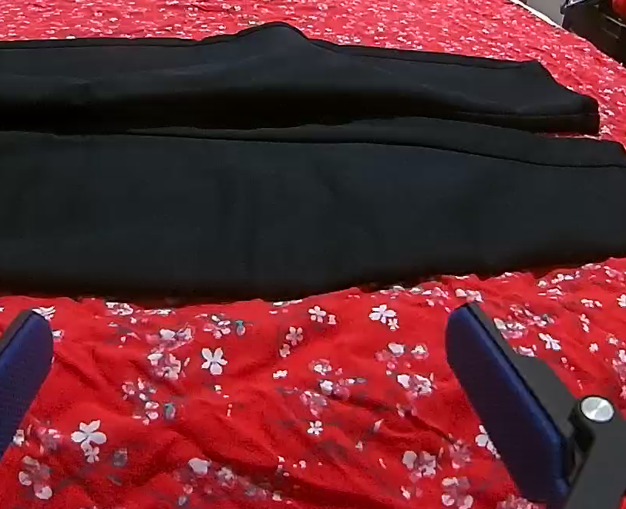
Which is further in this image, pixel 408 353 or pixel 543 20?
pixel 543 20

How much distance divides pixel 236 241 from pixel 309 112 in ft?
0.48

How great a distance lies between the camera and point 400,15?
0.61 m

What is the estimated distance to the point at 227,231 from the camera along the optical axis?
8.63 inches

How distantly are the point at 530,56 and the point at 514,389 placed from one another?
0.57 metres

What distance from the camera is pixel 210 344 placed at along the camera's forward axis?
16.0cm

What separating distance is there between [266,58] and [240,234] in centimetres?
18.5

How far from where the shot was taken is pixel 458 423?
0.15 m

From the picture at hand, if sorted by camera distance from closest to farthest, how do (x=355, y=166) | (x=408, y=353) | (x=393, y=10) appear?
(x=408, y=353), (x=355, y=166), (x=393, y=10)

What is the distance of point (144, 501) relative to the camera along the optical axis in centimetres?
11.9

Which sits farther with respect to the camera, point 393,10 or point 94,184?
point 393,10

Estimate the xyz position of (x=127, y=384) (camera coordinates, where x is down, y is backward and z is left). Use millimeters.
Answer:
(44, -141, 58)

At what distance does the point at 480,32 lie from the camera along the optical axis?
1.941ft

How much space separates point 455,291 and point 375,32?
0.43m

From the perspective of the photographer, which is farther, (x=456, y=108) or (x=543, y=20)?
(x=543, y=20)

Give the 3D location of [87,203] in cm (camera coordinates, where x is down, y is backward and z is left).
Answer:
(-2.3, -22.1, 11.4)

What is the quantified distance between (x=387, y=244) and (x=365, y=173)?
68 millimetres

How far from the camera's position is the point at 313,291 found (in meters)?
0.20

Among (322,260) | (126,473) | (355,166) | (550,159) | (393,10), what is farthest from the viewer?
(393,10)

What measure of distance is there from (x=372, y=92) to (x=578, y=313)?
21.8 centimetres

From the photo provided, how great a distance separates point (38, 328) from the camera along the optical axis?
4.02 inches

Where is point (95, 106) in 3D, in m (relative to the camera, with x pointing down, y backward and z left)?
(-0.098, -0.285, 0.146)

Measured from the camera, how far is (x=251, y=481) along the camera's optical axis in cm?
12.9
